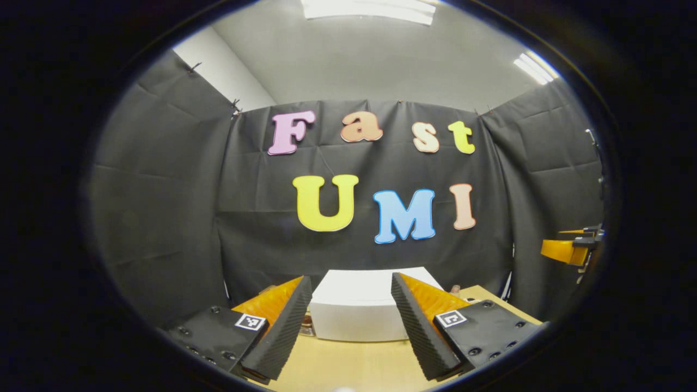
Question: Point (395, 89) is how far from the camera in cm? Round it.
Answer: 209 centimetres, roughly.

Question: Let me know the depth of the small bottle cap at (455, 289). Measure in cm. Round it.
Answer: Its depth is about 50 centimetres.

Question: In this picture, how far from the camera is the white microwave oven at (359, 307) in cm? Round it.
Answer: Roughly 44 centimetres from the viewpoint.

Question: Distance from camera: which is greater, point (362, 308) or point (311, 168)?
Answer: Point (311, 168) is further.

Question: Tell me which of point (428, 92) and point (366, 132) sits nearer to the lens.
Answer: Looks like point (366, 132).

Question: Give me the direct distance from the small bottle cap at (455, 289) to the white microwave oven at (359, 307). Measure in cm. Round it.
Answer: Straight line: 39 centimetres.

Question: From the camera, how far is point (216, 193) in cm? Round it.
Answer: Roughly 84 centimetres from the viewpoint.

